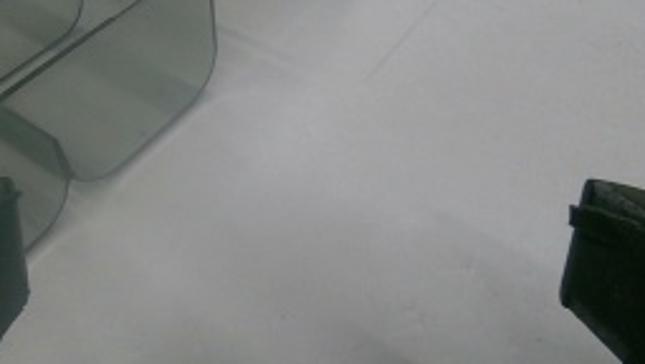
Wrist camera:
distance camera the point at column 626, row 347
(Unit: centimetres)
Approx. 8.5 centimetres

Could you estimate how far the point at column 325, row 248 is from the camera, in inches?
Approx. 5.4 inches

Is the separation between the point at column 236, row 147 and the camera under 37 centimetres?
Yes

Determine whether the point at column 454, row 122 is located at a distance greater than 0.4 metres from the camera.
No

